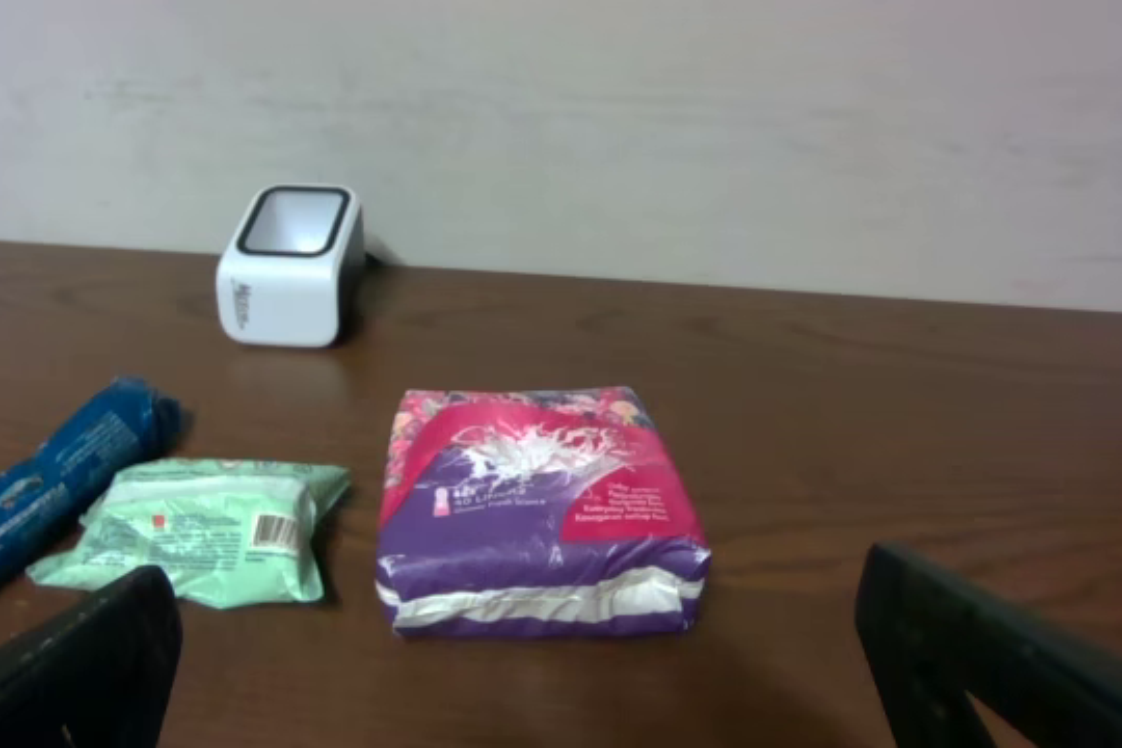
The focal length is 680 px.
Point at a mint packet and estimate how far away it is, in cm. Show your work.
Location: (206, 518)
Opposite edges: (184, 598), (191, 461)
Size in pixels = √((191 - 184)² + (598 - 461)²) = 137 px
True size ≈ 6.5 cm
Distance = focal length × true size / size in pixels = 680 × 6.5 / 137 = 32.3 cm
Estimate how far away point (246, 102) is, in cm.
58.2
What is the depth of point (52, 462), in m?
0.329
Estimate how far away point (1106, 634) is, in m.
0.294
